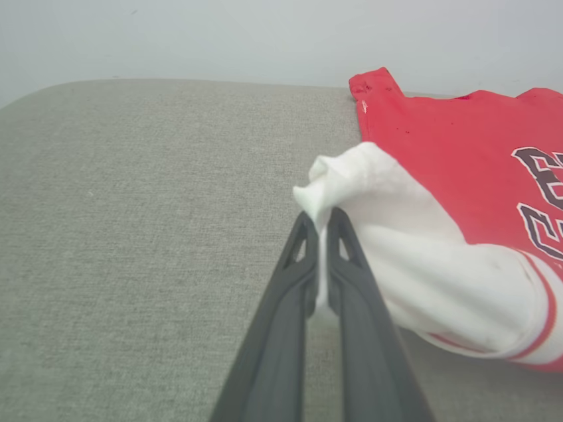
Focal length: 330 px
dist the surface at 241,305 to the white sleeve located at 375,186? -> 11.7 centimeters
How much distance separates the camera from the white sleeve located at 375,186? -> 9.0 centimeters
The surface at 208,361 is how far from the camera? -> 16.3 centimeters
Which is nearer to us in this shot, the surface at 127,399 or the surface at 27,38? -> the surface at 127,399
Say which is more distant from the camera: the surface at 368,223 or the surface at 71,396. -> the surface at 71,396
Where along the depth axis is the surface at 320,364, counting from the camera? -> 15.8 centimeters
How distant is the surface at 71,396 from the surface at 320,364? -> 11.1 centimeters
What is the true 3D distance from the surface at 27,38 to the surface at 208,361? -> 68.4 centimeters
